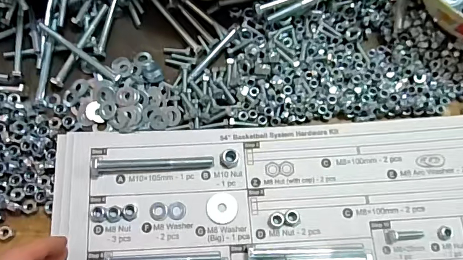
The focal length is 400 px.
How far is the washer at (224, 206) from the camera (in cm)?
36.1
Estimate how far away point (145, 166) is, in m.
0.362
